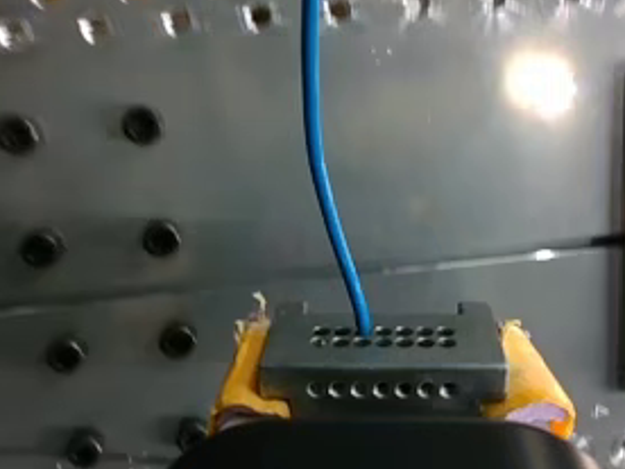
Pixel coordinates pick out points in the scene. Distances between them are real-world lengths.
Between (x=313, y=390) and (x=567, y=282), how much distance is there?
0.111 m

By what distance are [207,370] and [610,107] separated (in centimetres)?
13.4

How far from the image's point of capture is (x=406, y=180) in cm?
18.6

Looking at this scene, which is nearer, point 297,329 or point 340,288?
point 297,329

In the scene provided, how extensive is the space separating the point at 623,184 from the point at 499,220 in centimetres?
3.7

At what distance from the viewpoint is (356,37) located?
177mm

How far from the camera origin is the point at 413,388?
0.110 meters

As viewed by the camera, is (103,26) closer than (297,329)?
No

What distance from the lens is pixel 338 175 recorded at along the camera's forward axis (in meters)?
0.185

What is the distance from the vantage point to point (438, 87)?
0.180m

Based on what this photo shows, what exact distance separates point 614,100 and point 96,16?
0.136 metres

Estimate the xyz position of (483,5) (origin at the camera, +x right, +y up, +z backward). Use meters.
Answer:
(0.044, 0.059, -0.175)

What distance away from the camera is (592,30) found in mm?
177

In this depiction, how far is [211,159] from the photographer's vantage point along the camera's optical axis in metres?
0.183

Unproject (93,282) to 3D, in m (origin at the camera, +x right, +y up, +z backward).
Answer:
(-0.059, -0.013, -0.190)

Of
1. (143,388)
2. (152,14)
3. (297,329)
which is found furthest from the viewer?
(143,388)

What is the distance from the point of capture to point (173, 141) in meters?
0.182

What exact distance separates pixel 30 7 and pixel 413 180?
0.104m

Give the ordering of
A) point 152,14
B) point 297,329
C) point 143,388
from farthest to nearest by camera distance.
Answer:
1. point 143,388
2. point 152,14
3. point 297,329

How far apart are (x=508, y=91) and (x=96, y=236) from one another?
0.382 feet

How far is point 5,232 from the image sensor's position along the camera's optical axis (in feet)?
0.611

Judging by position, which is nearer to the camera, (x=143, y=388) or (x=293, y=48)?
(x=293, y=48)

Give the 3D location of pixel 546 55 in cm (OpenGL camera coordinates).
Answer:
(6.2, 4.8, -17.9)
